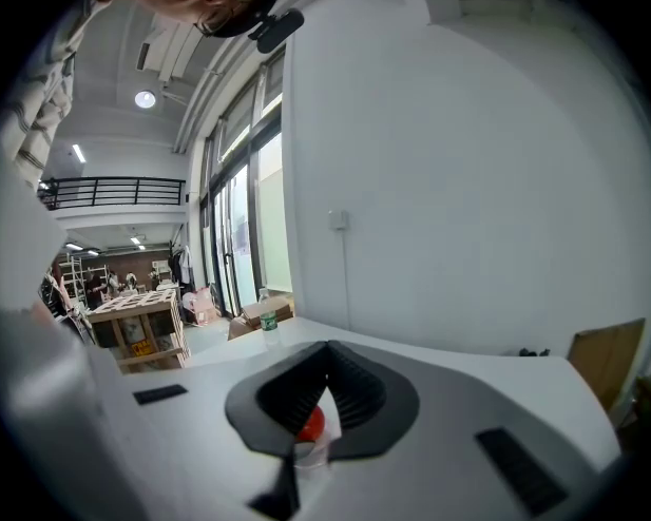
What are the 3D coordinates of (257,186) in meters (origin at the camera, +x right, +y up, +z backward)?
(-0.810, 0.887, -1.725)

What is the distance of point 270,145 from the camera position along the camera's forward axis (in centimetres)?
156.8

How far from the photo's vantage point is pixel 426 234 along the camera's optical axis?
52.5cm

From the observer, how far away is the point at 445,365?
0.34m

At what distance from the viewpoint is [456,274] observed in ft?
1.55

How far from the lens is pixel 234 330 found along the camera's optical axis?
914mm

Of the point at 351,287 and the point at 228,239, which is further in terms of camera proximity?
the point at 228,239

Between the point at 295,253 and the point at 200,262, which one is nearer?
the point at 295,253

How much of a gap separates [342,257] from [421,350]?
0.50m

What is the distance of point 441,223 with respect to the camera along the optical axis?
490 mm

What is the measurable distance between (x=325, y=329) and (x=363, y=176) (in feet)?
2.35

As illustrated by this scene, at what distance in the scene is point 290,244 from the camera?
0.93 m

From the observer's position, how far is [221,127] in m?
2.49

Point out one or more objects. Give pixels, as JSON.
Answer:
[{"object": "apple", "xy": [309, 422]}]

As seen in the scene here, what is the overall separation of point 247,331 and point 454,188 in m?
1.21

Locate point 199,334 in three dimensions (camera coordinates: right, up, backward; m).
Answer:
(-2.050, -1.213, -2.082)

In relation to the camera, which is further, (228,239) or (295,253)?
(228,239)

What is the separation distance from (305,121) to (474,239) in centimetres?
109.3
